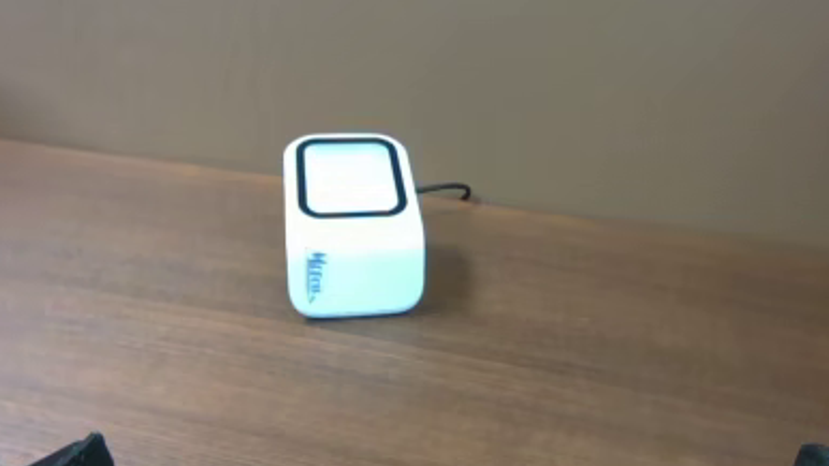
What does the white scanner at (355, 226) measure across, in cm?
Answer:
The white scanner at (355, 226) is roughly 8.7 centimetres across.
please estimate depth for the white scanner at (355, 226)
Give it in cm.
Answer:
Measured from the camera, the white scanner at (355, 226) is 44.7 centimetres away.
